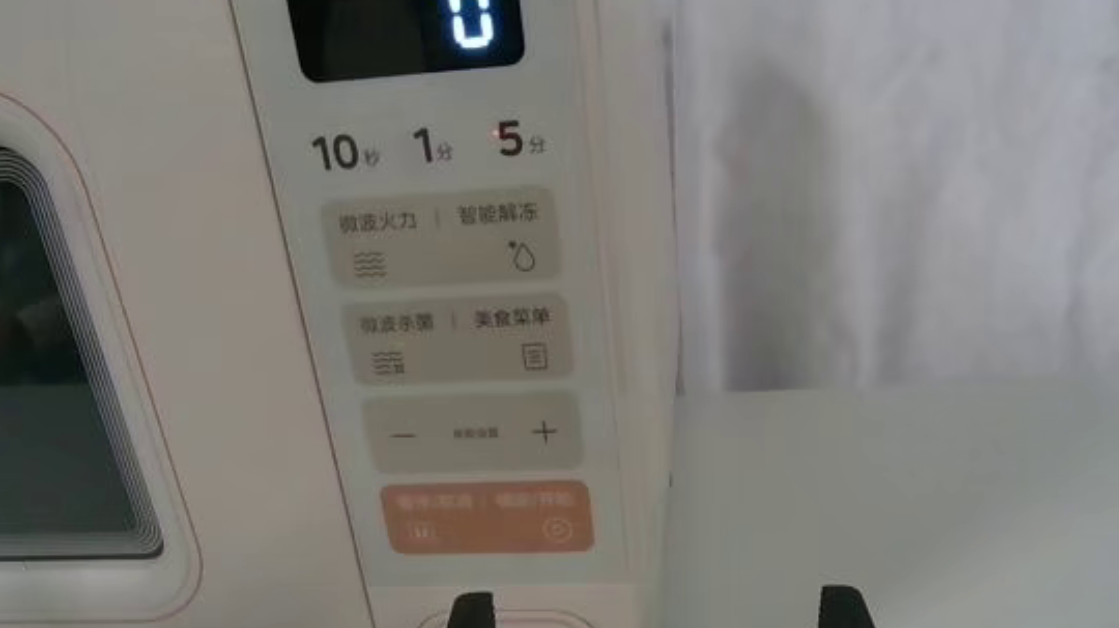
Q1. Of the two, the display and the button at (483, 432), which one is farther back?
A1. the button

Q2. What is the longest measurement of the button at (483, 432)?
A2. approximately 58 mm

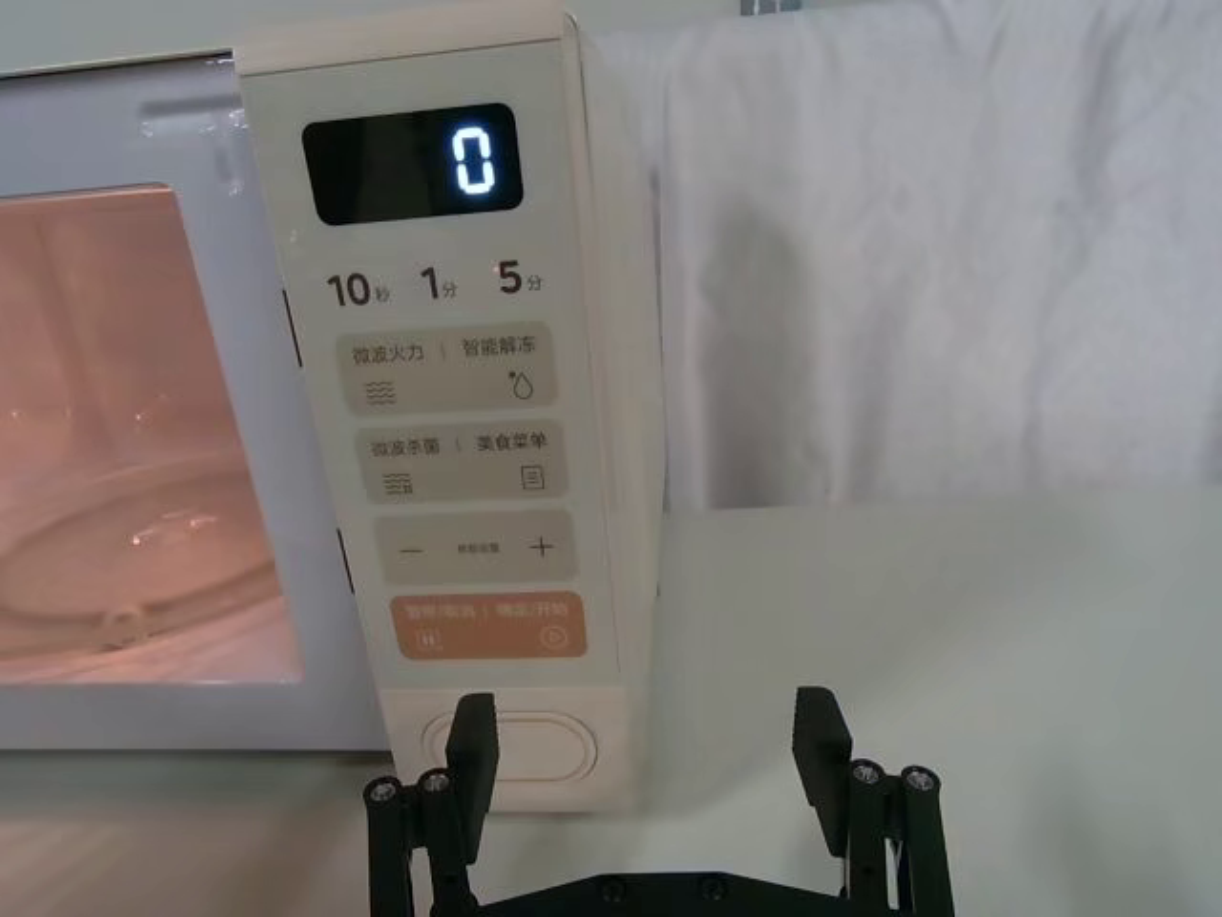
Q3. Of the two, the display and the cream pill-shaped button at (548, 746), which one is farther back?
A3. the cream pill-shaped button

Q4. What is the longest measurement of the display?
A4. approximately 52 mm

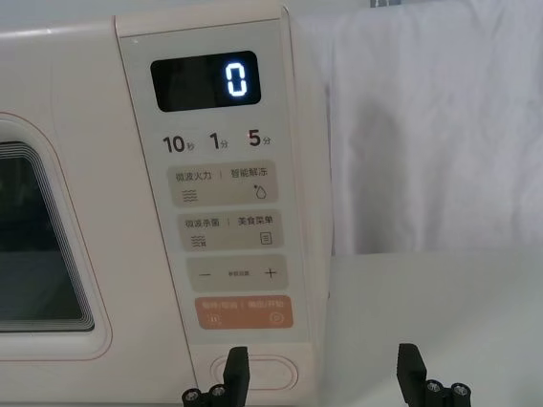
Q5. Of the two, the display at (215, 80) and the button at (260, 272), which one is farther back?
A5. the button

